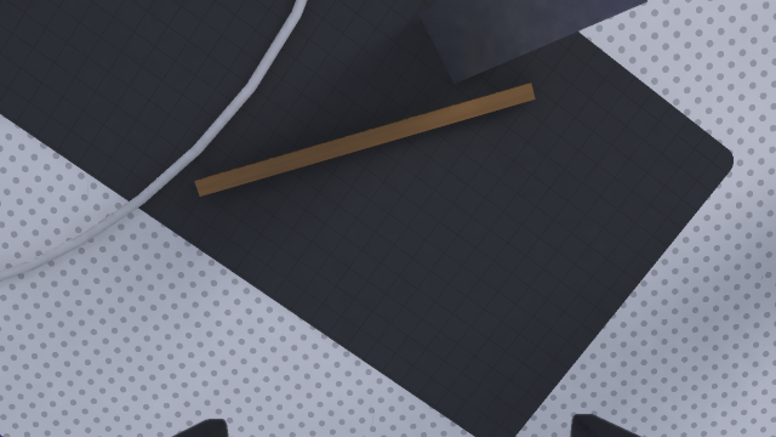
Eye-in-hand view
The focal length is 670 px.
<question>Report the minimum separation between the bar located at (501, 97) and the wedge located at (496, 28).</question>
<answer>1.2 centimeters</answer>
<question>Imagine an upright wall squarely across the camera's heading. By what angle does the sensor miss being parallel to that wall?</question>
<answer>80 degrees</answer>
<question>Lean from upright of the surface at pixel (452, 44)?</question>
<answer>14 degrees</answer>
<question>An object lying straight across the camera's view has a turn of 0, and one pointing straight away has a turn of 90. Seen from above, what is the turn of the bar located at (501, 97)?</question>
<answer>16 degrees</answer>
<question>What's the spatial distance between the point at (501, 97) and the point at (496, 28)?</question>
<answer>8.0 centimeters</answer>
